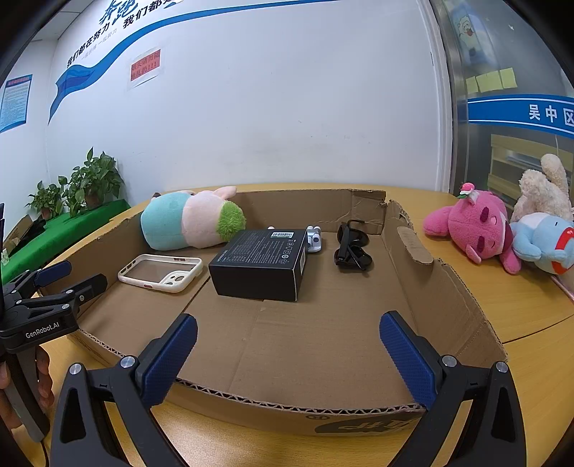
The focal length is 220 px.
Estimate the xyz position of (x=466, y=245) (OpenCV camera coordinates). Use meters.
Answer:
(0.300, 0.001, 0.279)

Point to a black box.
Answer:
[262, 262]

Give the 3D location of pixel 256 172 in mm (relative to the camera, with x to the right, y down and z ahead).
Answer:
(-121, -274, 800)

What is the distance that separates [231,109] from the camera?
68.7cm

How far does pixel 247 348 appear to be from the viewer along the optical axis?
186 mm

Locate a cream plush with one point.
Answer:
(542, 190)

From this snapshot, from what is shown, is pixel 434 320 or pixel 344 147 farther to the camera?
pixel 344 147

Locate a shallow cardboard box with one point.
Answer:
(430, 287)

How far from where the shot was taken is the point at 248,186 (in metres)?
0.785

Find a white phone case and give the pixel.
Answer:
(159, 272)

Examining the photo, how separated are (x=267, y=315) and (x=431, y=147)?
0.926 m

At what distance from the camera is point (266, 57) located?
592 mm

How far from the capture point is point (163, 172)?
795mm

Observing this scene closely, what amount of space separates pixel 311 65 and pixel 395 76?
335 mm

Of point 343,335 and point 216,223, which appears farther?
point 216,223

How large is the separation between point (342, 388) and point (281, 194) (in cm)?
30.9

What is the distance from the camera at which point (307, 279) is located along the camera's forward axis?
281 mm

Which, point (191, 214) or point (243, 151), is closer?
point (191, 214)

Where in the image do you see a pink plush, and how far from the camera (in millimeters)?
(473, 230), 263 millimeters

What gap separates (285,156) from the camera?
0.771 m

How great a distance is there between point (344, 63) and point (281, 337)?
889 mm

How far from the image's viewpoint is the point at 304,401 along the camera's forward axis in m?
0.135

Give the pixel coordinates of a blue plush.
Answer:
[542,240]
